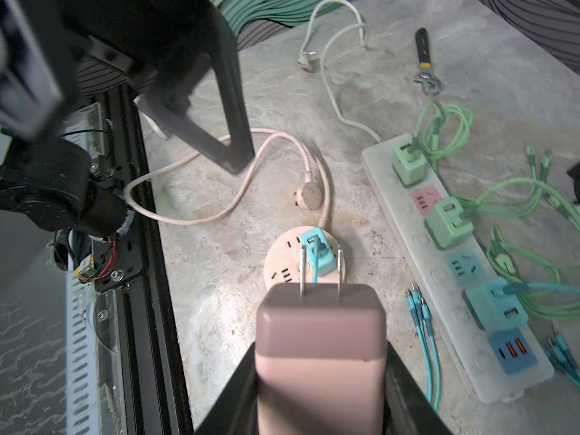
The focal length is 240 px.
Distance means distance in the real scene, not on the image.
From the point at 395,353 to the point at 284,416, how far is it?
3.9cm

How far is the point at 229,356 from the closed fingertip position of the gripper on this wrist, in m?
0.256

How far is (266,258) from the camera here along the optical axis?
31.5cm

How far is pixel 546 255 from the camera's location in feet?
0.867

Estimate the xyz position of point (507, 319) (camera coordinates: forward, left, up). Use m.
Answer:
(0.194, -0.191, -0.084)

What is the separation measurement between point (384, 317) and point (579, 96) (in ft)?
1.752

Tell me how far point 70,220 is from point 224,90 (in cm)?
32.2

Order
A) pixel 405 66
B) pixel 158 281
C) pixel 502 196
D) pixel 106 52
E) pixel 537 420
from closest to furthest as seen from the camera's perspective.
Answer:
pixel 106 52 < pixel 537 420 < pixel 502 196 < pixel 158 281 < pixel 405 66

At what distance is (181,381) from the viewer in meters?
0.316

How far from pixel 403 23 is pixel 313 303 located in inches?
23.44

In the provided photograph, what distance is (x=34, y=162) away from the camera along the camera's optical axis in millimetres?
291

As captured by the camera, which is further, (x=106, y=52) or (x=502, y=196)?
(x=502, y=196)

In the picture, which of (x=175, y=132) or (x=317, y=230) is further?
(x=317, y=230)

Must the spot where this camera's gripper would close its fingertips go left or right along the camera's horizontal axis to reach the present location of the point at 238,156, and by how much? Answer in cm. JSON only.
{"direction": "left", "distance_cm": 3.6}

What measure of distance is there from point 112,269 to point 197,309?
0.141 meters

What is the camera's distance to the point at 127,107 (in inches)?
20.98

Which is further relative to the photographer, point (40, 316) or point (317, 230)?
point (40, 316)

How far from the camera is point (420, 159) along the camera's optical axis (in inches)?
10.45

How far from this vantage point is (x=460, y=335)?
0.234m

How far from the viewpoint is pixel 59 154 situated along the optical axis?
0.311 m

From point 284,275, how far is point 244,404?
0.237 metres

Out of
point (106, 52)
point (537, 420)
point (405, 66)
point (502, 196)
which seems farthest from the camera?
point (405, 66)

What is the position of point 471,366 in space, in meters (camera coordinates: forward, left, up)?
(0.223, -0.179, -0.138)

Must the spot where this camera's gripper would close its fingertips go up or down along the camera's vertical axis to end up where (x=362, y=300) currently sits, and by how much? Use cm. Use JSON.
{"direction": "up", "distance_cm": 2.4}

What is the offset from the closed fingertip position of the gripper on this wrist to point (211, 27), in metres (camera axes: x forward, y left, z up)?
(0.037, 0.051, 0.142)

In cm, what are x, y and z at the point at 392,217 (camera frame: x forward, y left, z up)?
(30.0, -13.2, 0.0)

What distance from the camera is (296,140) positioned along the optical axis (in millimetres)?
381
